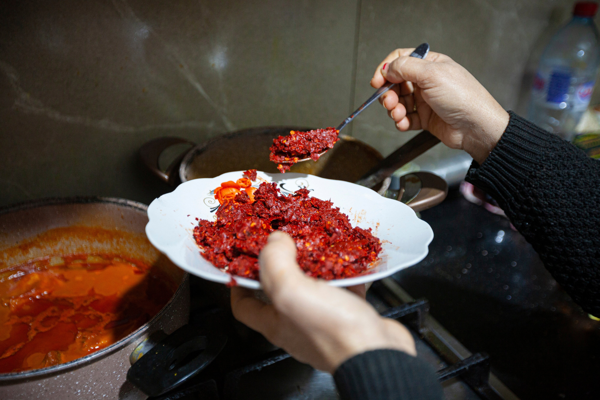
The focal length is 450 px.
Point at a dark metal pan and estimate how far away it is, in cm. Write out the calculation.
Pixel: (257, 158)
Edges: (140, 150), (442, 179)
Apparent span = √((442 − 140)² + (179 − 150)²) = 303 px
True span ≈ 36.6 cm
Distance = focal length × true span ÷ apparent span = 450 × 36.6 ÷ 303 = 54.4 cm
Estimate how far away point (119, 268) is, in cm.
49.7
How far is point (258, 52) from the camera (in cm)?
58.5
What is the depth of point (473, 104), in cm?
46.2
